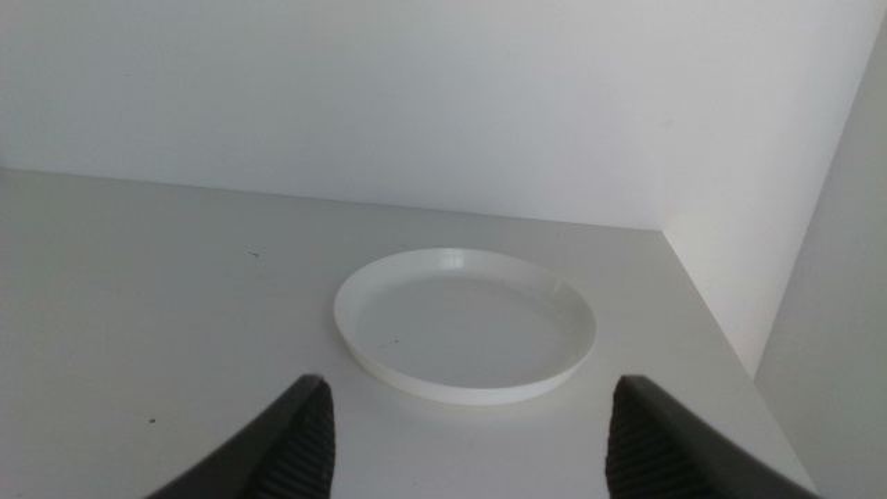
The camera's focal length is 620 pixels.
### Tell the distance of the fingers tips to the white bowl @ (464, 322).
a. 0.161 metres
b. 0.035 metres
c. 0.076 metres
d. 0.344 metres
d. 0.344 metres

